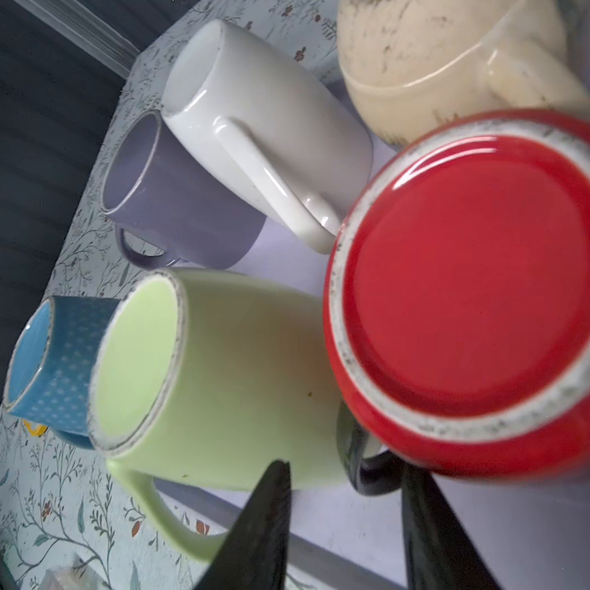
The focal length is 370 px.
Which is horizontally closer to the left edge of the image, the red mug at x=509, y=276 or the white mug at x=261, y=123?

The white mug.

Suppose the wrist-camera picture is spun 180 degrees. Of the red mug at x=509, y=276 or the green mug at x=212, y=390, which ends up closer to the image's top?

The green mug.

Which image half, right or left, should the arm drop a lid in so it is on the other side from the red mug at x=509, y=276?

Left.

